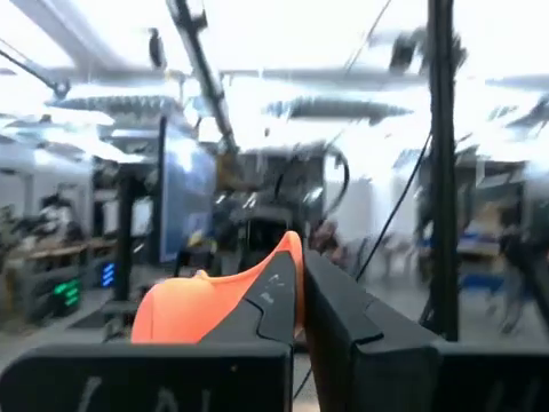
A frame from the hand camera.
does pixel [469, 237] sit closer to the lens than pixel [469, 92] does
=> No.
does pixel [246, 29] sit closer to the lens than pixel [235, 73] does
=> Yes.
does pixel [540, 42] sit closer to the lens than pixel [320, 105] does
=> Yes.
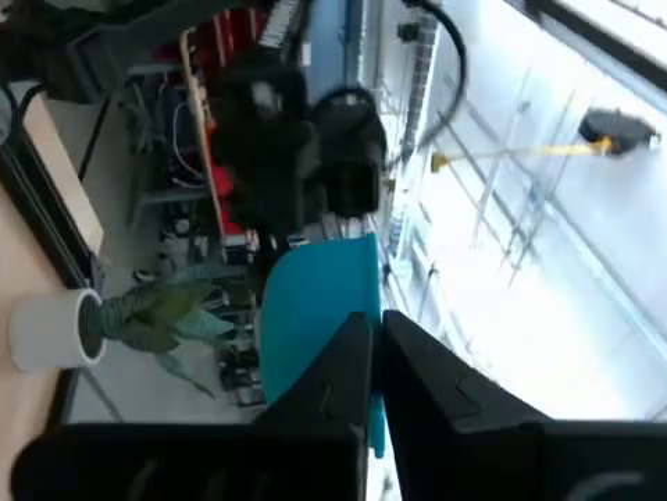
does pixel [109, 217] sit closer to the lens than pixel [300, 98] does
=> No.
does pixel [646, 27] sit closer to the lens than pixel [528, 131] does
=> Yes.
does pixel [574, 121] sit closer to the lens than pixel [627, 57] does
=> No.
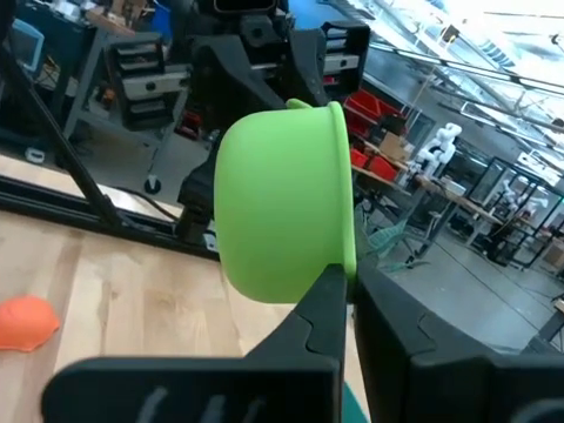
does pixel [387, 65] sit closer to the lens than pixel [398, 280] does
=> No.
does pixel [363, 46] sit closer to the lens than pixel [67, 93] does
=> Yes.
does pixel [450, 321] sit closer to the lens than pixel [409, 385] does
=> No.
